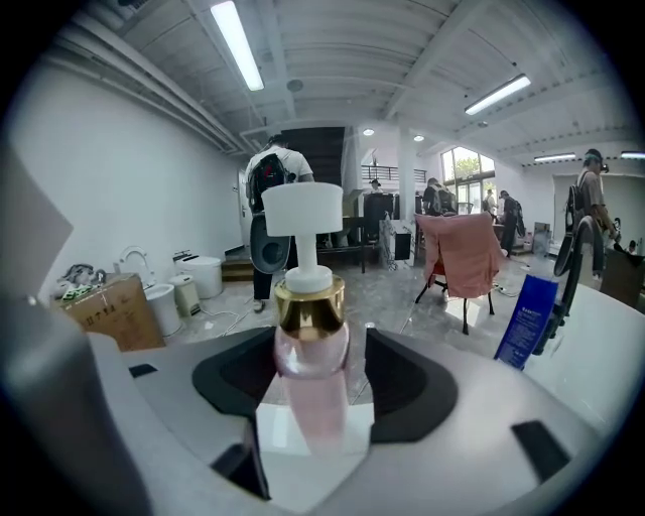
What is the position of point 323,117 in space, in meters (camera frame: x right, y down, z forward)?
(-0.009, -2.425, 2.126)

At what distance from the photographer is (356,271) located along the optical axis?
2.356 metres

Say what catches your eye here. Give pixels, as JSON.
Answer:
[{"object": "bottle", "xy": [313, 372]}]

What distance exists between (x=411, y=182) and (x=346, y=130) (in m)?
1.839

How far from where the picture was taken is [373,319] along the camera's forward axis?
3.936 feet

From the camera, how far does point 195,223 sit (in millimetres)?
2095

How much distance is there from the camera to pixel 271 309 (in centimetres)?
143.8

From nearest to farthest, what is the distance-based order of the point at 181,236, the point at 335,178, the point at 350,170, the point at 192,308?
the point at 192,308, the point at 181,236, the point at 350,170, the point at 335,178

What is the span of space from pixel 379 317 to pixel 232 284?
2064 mm

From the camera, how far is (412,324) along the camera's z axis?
1.089 metres

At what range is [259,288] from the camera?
1373mm

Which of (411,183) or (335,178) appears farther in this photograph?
(335,178)

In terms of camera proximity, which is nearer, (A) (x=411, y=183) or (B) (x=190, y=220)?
(B) (x=190, y=220)

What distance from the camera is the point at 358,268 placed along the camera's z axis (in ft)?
8.186

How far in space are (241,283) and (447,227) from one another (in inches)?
98.86

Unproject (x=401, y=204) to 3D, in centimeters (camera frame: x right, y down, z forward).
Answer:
(152.1, -100.4, 269.3)

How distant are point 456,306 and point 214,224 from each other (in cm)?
394.1

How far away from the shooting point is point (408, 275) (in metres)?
2.066
